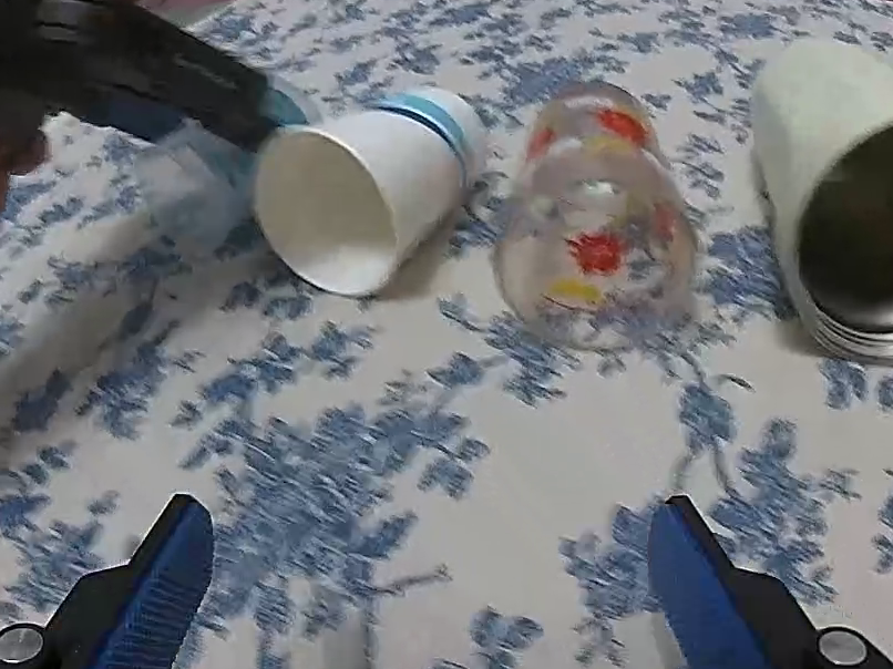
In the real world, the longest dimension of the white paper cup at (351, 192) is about four inches.
